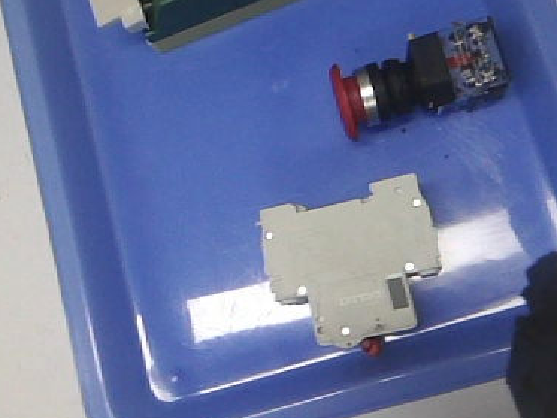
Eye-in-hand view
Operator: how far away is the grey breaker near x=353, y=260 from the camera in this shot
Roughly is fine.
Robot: 32 centimetres from the camera.
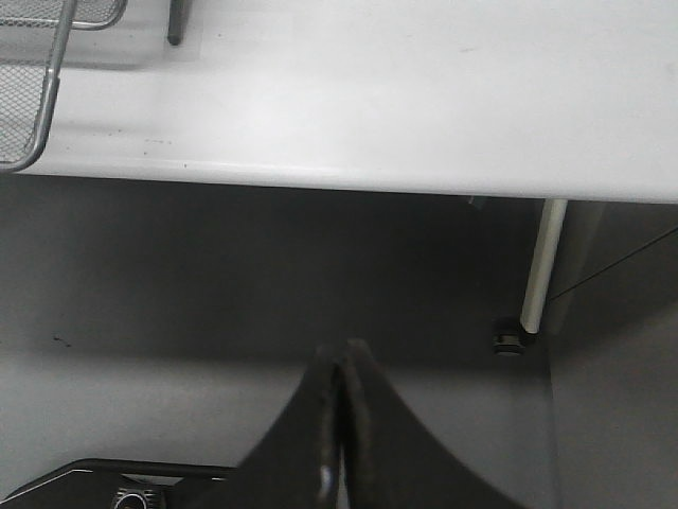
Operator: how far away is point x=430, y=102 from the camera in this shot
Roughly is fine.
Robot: 42 centimetres from the camera.
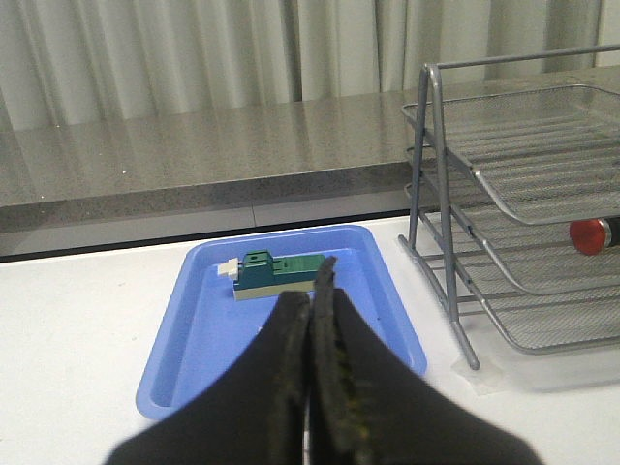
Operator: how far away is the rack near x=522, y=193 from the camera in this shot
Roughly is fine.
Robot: 45 centimetres from the camera.
